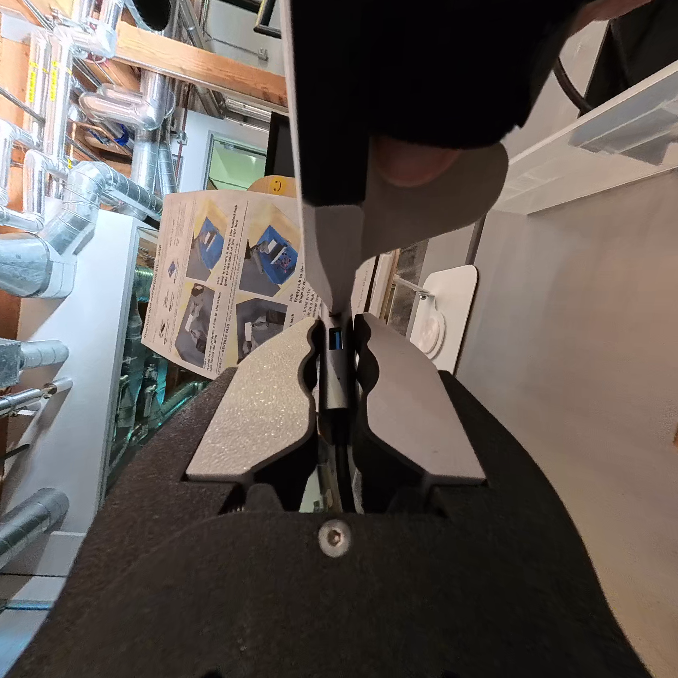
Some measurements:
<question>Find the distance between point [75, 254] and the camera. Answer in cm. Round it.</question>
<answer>234</answer>
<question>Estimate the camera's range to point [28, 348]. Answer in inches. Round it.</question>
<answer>83</answer>
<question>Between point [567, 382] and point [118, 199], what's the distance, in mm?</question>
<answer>3395</answer>
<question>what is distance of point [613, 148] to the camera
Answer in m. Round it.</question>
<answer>0.18</answer>
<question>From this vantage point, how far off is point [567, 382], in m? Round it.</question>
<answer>0.24</answer>
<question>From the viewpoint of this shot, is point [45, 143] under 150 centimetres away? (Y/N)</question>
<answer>N</answer>
